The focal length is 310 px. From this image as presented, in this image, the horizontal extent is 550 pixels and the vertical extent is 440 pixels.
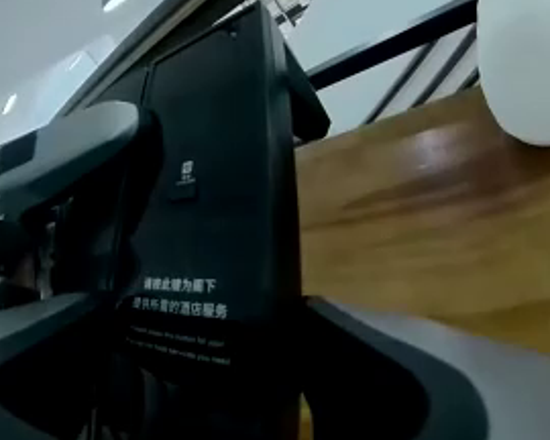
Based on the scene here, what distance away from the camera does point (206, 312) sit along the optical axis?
103 mm

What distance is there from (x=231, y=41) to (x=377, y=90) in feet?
6.53

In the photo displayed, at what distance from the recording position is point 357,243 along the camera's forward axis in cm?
34.7

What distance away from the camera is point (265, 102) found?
0.354 ft

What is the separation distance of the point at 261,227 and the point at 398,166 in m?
0.34

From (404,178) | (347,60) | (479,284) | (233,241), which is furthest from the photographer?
(347,60)

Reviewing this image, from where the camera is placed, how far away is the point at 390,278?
0.984ft

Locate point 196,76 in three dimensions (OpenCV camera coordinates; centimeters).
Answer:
(-3.2, -6.1, 11.8)

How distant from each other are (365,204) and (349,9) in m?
1.84

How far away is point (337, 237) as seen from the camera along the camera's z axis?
36.9 centimetres

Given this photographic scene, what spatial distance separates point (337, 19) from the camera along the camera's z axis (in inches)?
67.27

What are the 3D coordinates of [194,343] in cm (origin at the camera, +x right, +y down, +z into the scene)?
(-2.6, 4.3, 10.4)

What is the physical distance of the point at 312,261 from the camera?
1.199 ft

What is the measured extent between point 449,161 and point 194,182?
1.095 feet

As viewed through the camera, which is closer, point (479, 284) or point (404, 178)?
point (479, 284)

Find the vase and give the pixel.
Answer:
(534, 23)

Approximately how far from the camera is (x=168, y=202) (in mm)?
112
